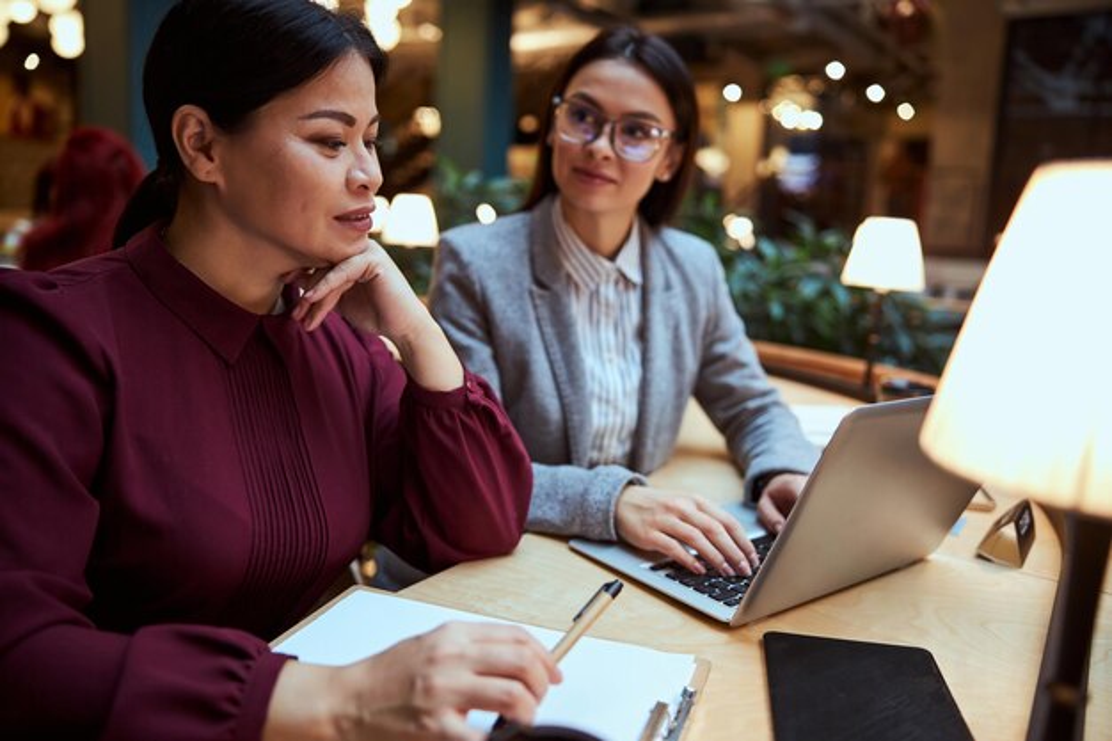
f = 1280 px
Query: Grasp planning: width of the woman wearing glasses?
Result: About 0.36 meters
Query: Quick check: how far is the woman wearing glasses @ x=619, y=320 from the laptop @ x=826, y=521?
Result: About 0.60 meters
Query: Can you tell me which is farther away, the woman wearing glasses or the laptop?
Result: The woman wearing glasses
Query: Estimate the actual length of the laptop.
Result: About 0.30 meters
